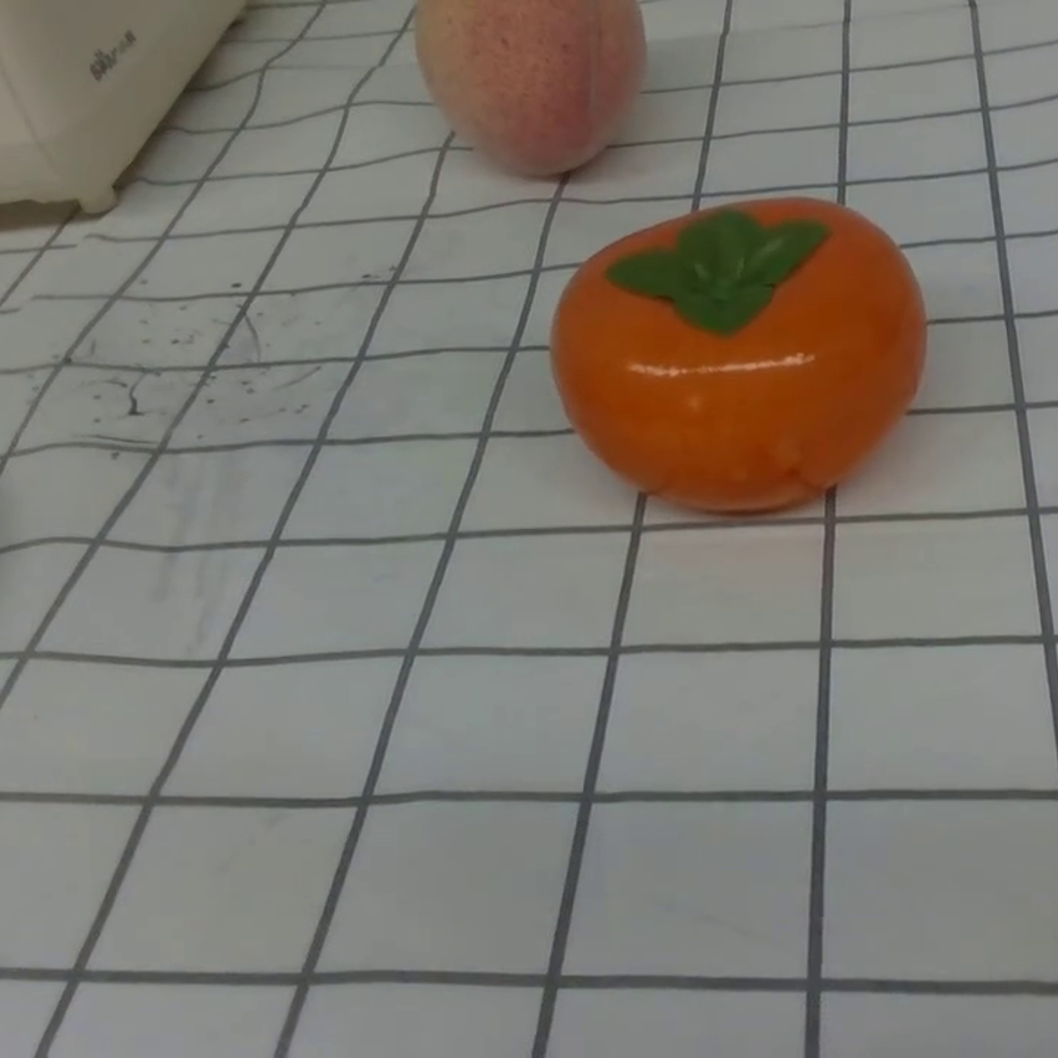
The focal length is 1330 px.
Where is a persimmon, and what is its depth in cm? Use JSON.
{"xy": [739, 321], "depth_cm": 28.6}
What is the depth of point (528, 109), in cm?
42.4
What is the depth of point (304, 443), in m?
0.37
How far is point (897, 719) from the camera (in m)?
0.27
